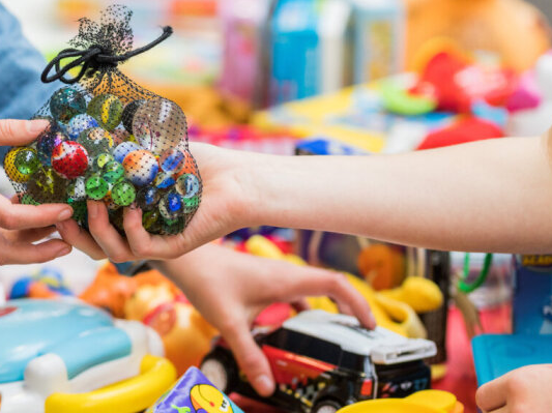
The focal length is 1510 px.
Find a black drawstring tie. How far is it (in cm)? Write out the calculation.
Location: (92, 60)
Endpoints: (42, 74), (173, 33)
Apparent size = sqrt((173 - 42)^2 + (74 - 33)^2) = 137 px
Physical size: about 8.3 cm
Depth = focal length * physical size / apparent size = 1510 * 8.3 / 137 = 91.5 cm
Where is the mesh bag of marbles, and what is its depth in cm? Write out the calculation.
Location: (109, 136)
Endpoints: (80, 21), (149, 232)
Apparent size = sqrt((149 - 80)^2 + (232 - 21)^2) = 222 px
Physical size: about 13.3 cm
Depth = focal length * physical size / apparent size = 1510 * 13.3 / 222 = 90.5 cm
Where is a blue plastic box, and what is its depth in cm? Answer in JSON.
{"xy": [536, 352], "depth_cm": 99.6}
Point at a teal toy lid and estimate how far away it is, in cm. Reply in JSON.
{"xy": [13, 342], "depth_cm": 99.6}
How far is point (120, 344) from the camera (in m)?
1.00
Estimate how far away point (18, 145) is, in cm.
92.1
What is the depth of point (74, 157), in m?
0.88
